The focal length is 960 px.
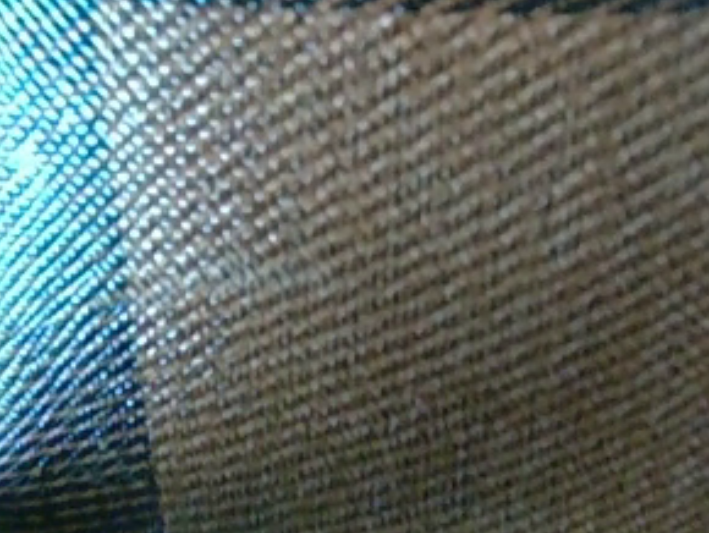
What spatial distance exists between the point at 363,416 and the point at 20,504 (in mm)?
27

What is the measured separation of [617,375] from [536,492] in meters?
0.01

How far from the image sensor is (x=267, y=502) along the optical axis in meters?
0.07

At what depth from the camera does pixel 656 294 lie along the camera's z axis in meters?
0.06

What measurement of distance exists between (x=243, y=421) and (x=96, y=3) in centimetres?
2.9

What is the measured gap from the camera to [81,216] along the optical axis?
0.06 m

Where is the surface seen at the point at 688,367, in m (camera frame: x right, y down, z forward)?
(0.021, 0.006, 0.063)

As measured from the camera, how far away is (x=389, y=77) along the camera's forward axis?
0.06m

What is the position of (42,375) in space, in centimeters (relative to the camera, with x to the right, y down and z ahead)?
(-2.2, 0.7, 6.7)

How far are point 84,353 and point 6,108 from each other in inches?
0.68

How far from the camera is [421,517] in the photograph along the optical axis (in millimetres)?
68

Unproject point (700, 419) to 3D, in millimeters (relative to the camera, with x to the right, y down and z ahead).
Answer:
(23, 10, 65)

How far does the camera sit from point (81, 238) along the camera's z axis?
62 millimetres

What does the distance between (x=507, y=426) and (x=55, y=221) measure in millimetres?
32

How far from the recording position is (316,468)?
0.07 m

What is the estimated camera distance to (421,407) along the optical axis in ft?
0.21

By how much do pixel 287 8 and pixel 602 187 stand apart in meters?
0.02

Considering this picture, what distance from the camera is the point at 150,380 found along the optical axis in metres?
0.07
